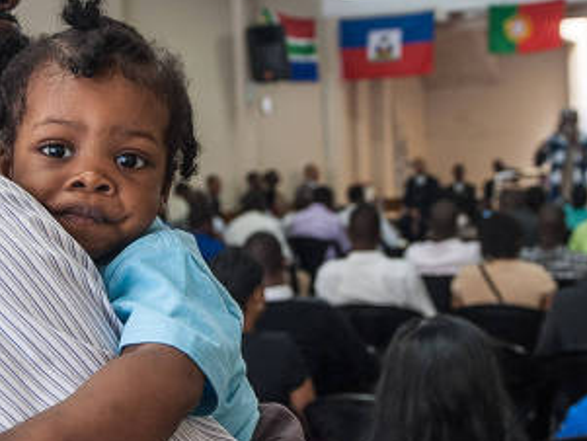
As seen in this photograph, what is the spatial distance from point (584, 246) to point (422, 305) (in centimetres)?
184

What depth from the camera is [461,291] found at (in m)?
5.11

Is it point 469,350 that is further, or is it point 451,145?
point 451,145

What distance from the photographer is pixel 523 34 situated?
39.1 feet

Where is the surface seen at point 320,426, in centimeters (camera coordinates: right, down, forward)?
(9, 70, 332)

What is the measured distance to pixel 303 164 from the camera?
14214 millimetres

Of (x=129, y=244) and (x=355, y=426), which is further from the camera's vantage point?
(x=355, y=426)

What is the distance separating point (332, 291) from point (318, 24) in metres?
9.93

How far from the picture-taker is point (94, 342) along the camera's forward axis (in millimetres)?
761

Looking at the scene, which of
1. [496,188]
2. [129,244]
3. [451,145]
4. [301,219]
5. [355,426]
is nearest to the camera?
[129,244]

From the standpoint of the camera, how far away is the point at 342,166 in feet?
51.1

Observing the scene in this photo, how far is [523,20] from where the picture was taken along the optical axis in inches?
469

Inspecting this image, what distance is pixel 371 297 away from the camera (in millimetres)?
5108

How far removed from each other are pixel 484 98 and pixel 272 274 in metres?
16.9

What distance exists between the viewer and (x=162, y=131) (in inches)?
41.7

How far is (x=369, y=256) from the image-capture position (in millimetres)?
5140

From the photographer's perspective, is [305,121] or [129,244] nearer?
[129,244]

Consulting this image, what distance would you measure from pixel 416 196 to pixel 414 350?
35.9ft

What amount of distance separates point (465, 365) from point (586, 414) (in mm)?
1067

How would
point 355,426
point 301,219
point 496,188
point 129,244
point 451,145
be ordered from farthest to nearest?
point 451,145 → point 496,188 → point 301,219 → point 355,426 → point 129,244

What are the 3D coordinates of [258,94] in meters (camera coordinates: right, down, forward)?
(-0.46, -1.67, 12.91)

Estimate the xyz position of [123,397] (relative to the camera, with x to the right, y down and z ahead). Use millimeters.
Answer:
(-122, 127, 708)

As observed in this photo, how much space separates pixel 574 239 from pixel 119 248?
5.98 metres
